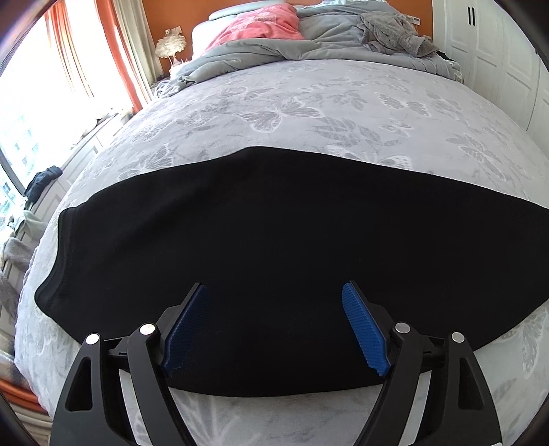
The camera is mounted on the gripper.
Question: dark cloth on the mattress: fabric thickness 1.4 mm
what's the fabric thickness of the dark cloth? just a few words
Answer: 1.4 mm

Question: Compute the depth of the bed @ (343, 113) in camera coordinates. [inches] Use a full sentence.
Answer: Relative to the camera, the bed @ (343, 113) sits at a depth of 12.6 in.

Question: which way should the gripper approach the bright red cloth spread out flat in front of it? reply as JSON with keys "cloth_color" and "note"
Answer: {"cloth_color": "black", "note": "the cloth spread in front of the gripper is black, not bright red"}

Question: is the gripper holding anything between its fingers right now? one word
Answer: No

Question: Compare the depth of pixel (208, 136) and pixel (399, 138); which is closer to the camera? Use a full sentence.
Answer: Pixel (208, 136) and pixel (399, 138) differ in depth, and the closer of them is pixel (399, 138).

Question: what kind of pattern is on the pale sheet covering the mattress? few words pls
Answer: faint grey floral print

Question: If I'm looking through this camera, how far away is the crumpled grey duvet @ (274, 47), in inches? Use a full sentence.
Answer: From the lens, the crumpled grey duvet @ (274, 47) is about 27.4 in away.

